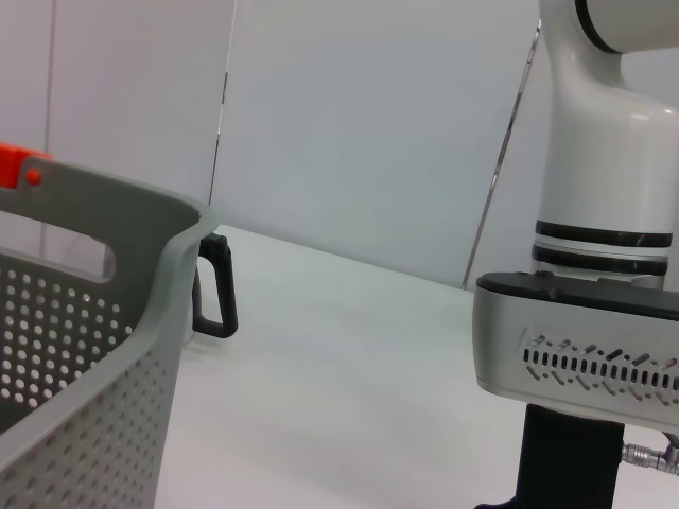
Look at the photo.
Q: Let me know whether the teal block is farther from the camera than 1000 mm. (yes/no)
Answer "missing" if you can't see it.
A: missing
Q: How far is the black handle from where the picture was taken, in millimetres? No need to be exact. Answer "missing" if you can't see it.
A: The depth is 553 mm.
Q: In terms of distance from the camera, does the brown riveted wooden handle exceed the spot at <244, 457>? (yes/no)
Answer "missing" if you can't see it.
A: missing
